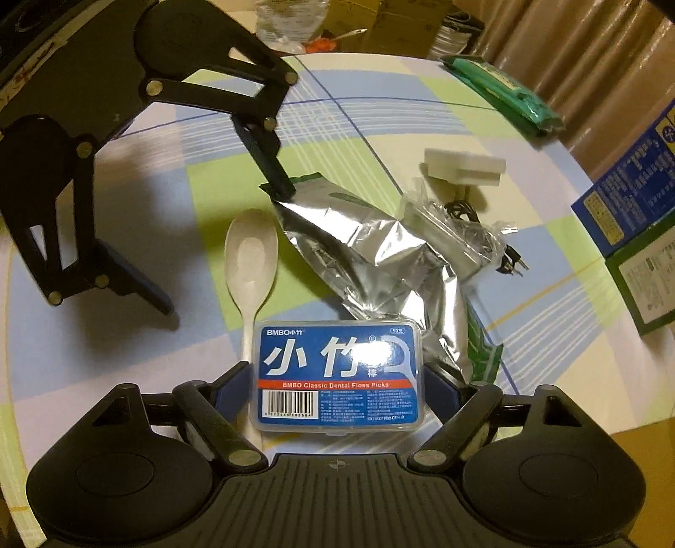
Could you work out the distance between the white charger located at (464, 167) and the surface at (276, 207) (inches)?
6.1
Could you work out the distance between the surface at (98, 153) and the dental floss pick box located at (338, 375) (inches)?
10.9
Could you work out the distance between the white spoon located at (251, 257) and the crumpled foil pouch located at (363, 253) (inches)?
2.8
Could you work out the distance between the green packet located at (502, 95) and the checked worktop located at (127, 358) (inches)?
22.1
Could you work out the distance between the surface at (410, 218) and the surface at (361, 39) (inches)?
40.7
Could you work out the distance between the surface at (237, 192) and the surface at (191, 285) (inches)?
3.1
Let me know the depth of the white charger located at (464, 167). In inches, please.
8.9
